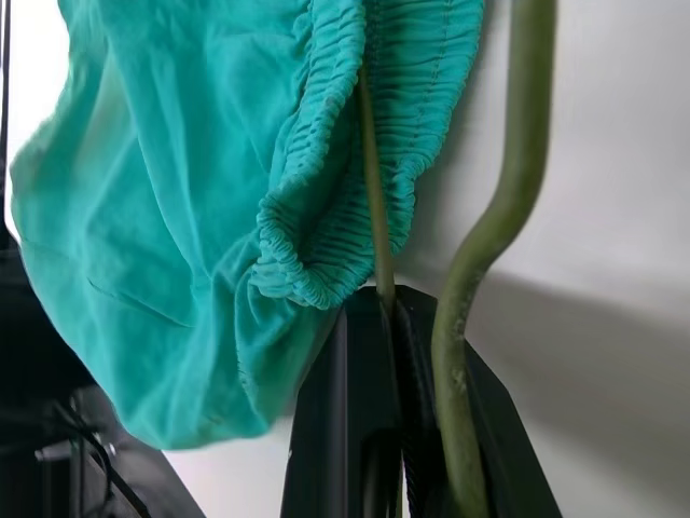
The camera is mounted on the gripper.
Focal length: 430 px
Measured from the camera, the surface at <406, 126> is 9 centimetres away.
The distance between the lens and the surface at <348, 101> is 9 centimetres.
The surface at <177, 329> lies at roughly 15 centimetres from the camera.
